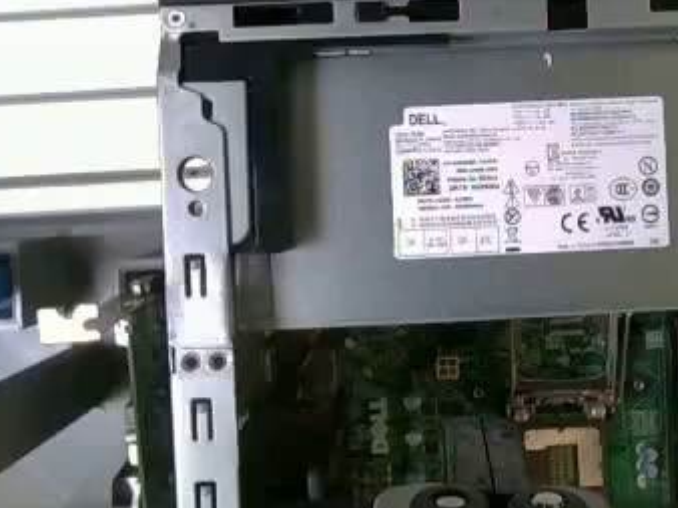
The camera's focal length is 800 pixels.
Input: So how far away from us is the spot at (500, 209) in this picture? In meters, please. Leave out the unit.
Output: 0.219
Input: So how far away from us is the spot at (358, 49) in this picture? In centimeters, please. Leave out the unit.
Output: 21.8
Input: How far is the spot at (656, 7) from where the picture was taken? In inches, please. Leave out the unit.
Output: 7.9
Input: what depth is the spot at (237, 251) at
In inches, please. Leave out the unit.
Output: 8.5
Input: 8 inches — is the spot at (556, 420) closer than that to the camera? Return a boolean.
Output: false
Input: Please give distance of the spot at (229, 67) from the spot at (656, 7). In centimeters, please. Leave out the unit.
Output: 11.6
